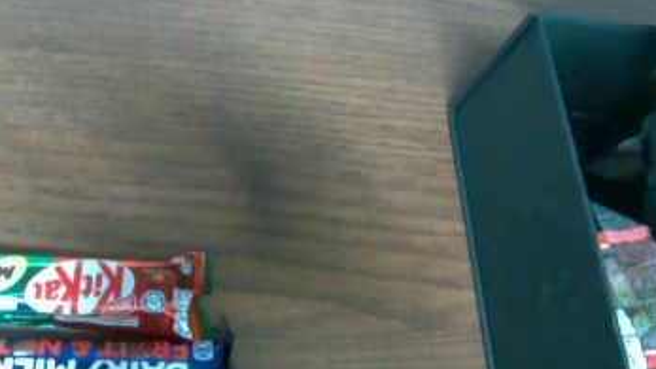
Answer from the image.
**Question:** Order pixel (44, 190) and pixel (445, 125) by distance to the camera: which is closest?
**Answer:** Pixel (44, 190), it seems.

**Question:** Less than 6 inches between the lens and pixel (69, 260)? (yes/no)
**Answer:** no

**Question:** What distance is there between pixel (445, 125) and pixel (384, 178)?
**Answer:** Straight line: 2.0 inches.

